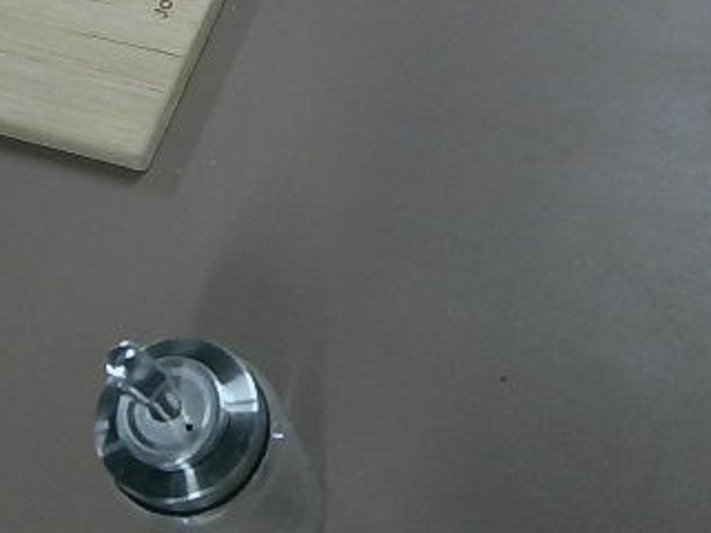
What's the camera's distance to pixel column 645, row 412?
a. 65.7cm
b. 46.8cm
b. 46.8cm
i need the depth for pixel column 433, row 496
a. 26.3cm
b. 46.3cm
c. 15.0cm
b. 46.3cm
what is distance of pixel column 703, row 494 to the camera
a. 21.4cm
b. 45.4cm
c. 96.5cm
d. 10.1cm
b. 45.4cm
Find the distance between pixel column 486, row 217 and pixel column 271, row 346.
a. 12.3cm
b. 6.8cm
a. 12.3cm
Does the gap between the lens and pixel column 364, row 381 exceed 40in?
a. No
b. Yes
a. No
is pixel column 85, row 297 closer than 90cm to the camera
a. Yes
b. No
a. Yes
